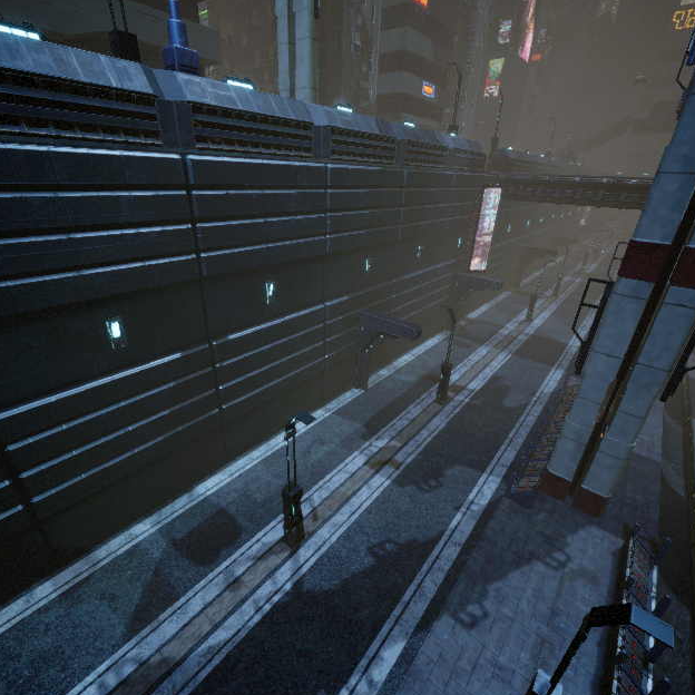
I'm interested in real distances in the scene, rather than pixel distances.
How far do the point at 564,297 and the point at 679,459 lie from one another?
25016 millimetres

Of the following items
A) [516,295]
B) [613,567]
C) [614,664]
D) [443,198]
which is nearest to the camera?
[614,664]

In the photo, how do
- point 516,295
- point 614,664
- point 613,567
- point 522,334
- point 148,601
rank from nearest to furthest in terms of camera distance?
1. point 614,664
2. point 148,601
3. point 613,567
4. point 522,334
5. point 516,295

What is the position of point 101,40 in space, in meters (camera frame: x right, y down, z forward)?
(-12.18, -15.23, 17.66)

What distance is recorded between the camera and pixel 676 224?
9.63m

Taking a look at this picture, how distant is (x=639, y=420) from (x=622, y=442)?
103cm

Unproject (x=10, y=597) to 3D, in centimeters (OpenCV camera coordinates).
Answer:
(-985, 731, 1060)

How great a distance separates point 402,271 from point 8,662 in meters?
21.7

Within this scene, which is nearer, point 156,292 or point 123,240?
point 123,240

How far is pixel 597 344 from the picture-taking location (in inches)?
464

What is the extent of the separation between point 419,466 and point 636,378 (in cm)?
873

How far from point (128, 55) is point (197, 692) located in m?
17.6

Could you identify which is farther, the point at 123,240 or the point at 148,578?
the point at 148,578

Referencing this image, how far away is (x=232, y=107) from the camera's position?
11338mm

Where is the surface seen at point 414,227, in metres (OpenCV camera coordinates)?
(4.02, -7.13, 21.11)

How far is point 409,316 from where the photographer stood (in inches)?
949

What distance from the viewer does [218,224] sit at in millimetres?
11683

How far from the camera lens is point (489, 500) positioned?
14365mm

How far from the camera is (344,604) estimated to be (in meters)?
10.8

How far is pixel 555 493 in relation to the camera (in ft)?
47.2

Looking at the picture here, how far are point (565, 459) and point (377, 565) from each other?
322 inches

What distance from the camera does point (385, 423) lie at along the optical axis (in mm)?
18521

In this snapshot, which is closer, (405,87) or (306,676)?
(306,676)
